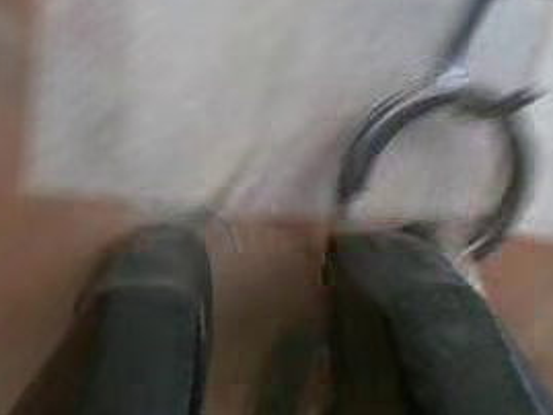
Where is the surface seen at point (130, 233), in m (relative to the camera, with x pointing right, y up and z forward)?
(-0.017, -0.003, 0.097)

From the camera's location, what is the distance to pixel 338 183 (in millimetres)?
105

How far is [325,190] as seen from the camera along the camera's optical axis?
10.5 cm

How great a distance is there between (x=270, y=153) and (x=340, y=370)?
0.03 meters

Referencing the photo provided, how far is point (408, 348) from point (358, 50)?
4.1cm

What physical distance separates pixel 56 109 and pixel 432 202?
5.1 centimetres

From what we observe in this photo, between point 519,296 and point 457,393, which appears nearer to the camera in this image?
point 457,393

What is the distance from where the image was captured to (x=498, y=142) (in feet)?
0.37

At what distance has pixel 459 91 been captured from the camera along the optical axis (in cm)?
10.6

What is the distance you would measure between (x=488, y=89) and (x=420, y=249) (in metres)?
0.02

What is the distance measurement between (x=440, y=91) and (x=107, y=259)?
0.05 metres

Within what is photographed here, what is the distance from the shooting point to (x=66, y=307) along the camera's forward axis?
0.321 feet

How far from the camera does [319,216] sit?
10.6cm

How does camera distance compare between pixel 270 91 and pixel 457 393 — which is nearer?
pixel 457 393

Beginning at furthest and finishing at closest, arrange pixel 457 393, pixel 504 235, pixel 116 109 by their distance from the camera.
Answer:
pixel 504 235, pixel 116 109, pixel 457 393

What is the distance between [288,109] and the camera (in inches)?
3.92

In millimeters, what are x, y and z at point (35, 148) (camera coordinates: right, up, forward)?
(-26, 6, 89)

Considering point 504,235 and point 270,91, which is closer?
point 270,91

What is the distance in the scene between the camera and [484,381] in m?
0.07

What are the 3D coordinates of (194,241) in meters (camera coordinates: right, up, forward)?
(-0.010, -0.004, 0.100)

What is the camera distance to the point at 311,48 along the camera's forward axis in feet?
0.32

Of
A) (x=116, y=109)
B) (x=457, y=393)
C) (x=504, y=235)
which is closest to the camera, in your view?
(x=457, y=393)
